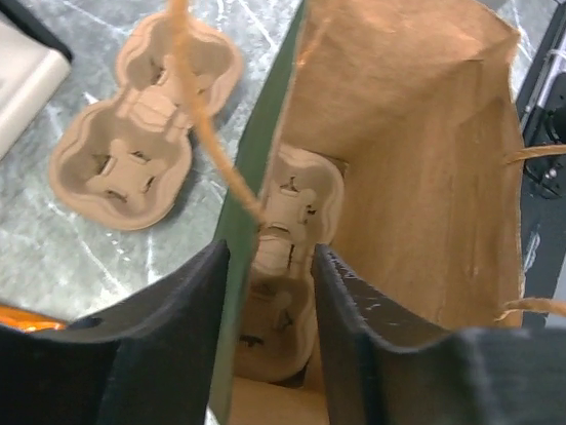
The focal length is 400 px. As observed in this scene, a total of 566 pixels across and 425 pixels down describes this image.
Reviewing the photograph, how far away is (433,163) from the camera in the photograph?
0.835 feet

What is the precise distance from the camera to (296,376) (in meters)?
0.352

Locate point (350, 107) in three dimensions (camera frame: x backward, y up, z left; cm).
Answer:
(-30.5, 8.0, -5.1)

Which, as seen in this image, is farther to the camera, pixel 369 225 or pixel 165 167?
pixel 165 167

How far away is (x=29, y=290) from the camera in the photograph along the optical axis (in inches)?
13.88

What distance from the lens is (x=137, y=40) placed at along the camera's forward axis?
368 millimetres

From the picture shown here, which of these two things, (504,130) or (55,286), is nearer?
(504,130)

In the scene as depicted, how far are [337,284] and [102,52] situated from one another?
0.420 m

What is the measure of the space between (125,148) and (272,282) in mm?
189

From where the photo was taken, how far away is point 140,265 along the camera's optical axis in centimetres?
38.3

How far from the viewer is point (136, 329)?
72mm

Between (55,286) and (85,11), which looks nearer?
(55,286)

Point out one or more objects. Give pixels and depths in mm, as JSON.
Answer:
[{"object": "brown pulp carrier", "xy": [297, 202], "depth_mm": 409}]

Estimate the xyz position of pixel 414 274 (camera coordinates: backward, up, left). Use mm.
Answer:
(-243, -38, -80)

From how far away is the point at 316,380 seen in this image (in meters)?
0.350

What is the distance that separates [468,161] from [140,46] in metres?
0.305

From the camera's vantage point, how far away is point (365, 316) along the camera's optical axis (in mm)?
82

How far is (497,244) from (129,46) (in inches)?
13.51
